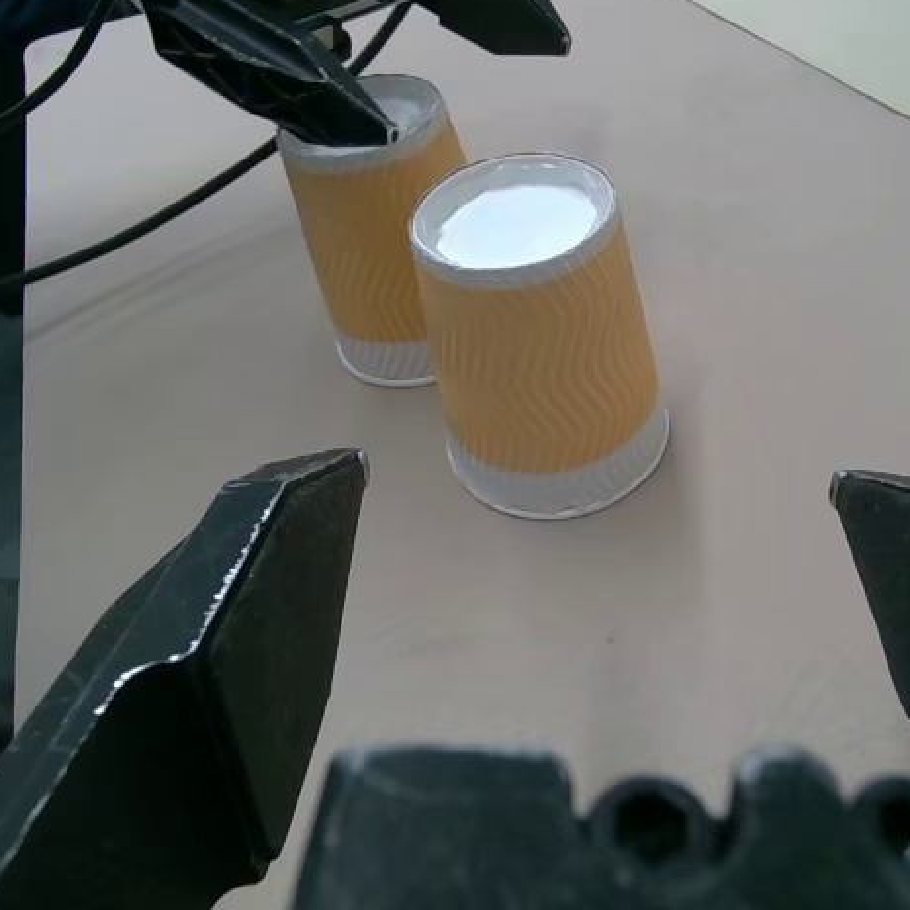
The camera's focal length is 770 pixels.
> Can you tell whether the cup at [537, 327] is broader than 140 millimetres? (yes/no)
no
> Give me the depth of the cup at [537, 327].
Maybe 18.6 centimetres.
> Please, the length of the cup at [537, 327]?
around 10.1 centimetres
